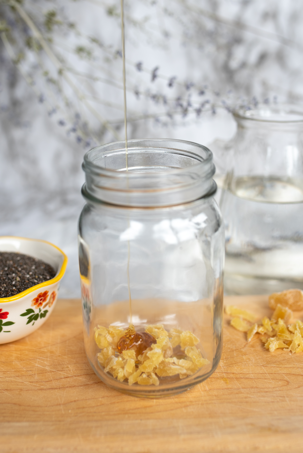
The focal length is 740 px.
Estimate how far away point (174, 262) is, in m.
0.41
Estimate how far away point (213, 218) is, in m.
0.40
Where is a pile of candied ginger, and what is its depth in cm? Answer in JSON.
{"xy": [151, 356], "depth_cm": 39.2}
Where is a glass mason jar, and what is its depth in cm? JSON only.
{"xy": [151, 265], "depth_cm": 43.3}
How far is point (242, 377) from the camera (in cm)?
41.1
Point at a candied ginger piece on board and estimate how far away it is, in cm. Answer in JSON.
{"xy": [239, 313], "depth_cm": 47.5}
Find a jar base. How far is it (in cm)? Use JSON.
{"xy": [157, 389], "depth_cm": 39.0}
